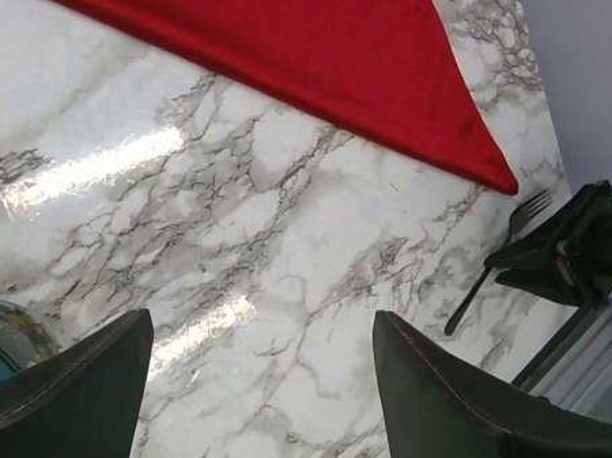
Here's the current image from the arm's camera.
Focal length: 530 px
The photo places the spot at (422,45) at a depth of 516 mm.
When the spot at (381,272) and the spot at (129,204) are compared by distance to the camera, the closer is the spot at (129,204).
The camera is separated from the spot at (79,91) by 323 mm.
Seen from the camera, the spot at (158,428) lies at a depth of 339 mm.
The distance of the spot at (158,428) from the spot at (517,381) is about 416 mm.
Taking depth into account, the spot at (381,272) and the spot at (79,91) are 280 mm apart.
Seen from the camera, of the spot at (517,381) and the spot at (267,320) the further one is the spot at (517,381).
